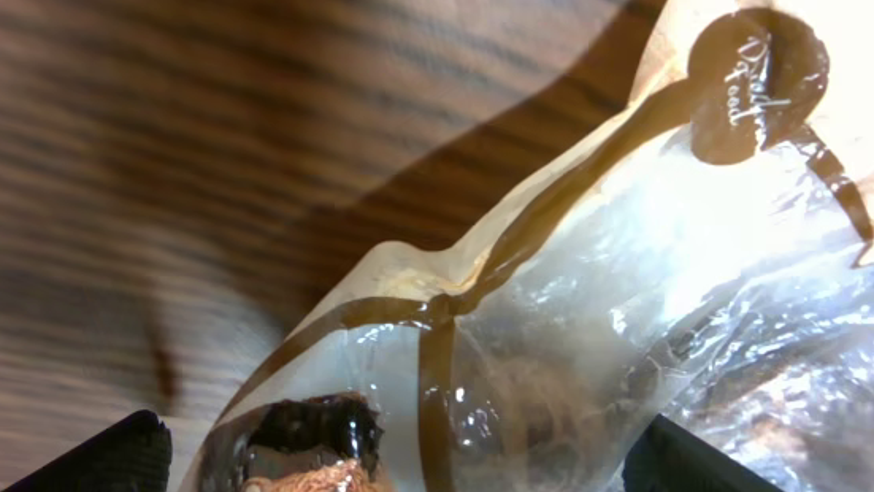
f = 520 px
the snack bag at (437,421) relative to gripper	Right 9 mm; up 16 mm; back 12 mm.
